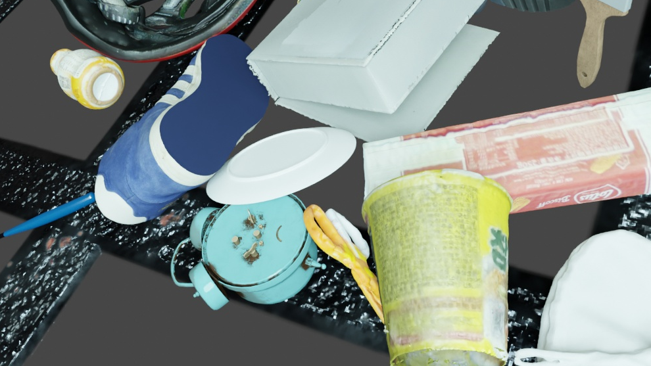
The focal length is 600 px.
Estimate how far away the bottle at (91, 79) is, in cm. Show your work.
Edge pixels: (52, 71), (122, 71)
True size parallel to the image plane ≈ 8.4 cm
Size in the image = 122 - 52 = 70 px
Distance = focal length * true size / size in the image = 600 * 8.4 / 70 = 72.0 cm
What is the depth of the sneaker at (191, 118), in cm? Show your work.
Edge pixels: (251, 50), (102, 214)
True size parallel to the image plane ≈ 21.4 cm
Size in the image = sqrt((251 - 102)^2 + (214 - 50)^2) = 222 px
Distance = focal length * true size / size in the image = 600 * 21.4 / 222 = 57.8 cm
